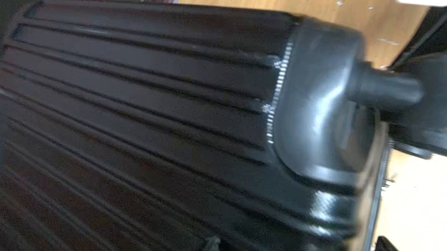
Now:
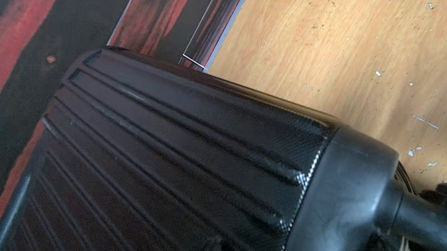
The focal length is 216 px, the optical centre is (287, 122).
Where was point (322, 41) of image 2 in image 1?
out of view
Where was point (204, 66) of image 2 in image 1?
hidden
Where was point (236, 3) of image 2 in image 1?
out of view
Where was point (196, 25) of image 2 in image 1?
out of view
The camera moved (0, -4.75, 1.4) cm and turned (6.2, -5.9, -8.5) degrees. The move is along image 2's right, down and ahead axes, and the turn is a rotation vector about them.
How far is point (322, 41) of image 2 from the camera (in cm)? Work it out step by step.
Match in image 1: out of view, so can't triangulate
Estimated depth ≈ 33.9 cm
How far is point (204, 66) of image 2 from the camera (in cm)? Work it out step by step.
Match in image 1: hidden, so can't triangulate
Estimated depth ≈ 42.3 cm
